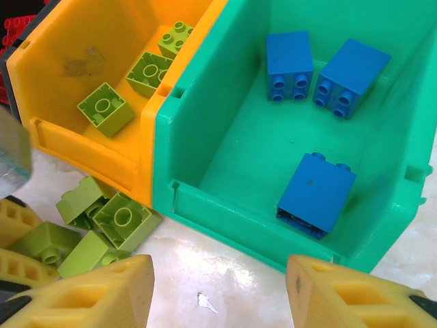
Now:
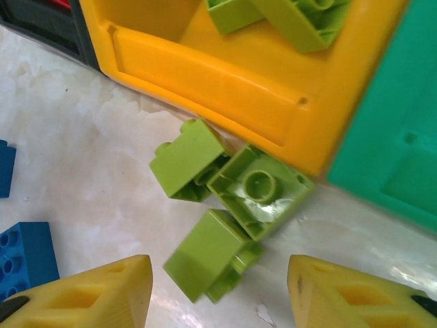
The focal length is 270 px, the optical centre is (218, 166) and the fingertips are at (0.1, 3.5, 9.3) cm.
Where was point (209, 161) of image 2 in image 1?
[94, 201]
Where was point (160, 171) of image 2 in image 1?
[63, 208]
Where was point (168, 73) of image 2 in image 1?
[72, 150]
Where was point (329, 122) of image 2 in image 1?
[145, 178]
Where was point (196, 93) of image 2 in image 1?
[87, 161]
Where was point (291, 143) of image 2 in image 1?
[133, 190]
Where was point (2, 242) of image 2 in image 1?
out of view
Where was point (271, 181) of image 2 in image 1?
[130, 214]
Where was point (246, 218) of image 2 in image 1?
[114, 236]
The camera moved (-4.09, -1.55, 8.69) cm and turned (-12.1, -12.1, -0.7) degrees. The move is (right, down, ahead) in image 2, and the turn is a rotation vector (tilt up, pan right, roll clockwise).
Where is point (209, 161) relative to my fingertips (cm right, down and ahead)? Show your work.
Same point in image 1: (94, 201)
Lens distortion: small
With the camera's turn undone = (94, 201) rotated by (12.1, 12.1, 0.7) degrees = (158, 142)
Parallax in x = 158 − 209 = -51 px
Pixels from centre = 158 − 218 = -60 px
Depth = (focal length × move right − pixels from centre × move ahead) / parallax = (270 × (-4.09) − (-60) × 8.69) / (-51) = (-1104.3 − (-521.4)) / (-51) = -582.9 / (-51) = 11.4 cm
Right of the camera = (x − centre x) × depth / focal length = (209 − 218) × 11.4 / 270 = -0.4 cm
Down from the camera = (y − centre y) × depth / focal length = (161 − 166) × 11.4 / 270 = -0.2 cm
From the fingertips = (right, down, depth) − fingertips = (-0.4, -0.2, 11.4) − (0.1, 3.5, 9.3) = (-0.5, -3.7, 2.1) cm
Between the fingers? no
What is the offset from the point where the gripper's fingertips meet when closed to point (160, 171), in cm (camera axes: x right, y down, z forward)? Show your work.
Same point in image 1: (63, 208)
Lens distortion: small, but the shift is too small to rely on once the turn is undone
Depth by eye ≈ 11.6 cm
Right of the camera = (x − centre x) × depth / focal length = (160 − 218) × 11.6 / 270 = -2.5 cm
Down from the camera = (y − centre y) × depth / focal length = (171 − 166) × 11.6 / 270 = 0.2 cm
From the fingertips = (right, down, depth) − fingertips = (-2.5, 0.2, 11.6) − (0.1, 3.5, 9.3) = (-2.6, -3.3, 2.3) cm
Between the fingers? no
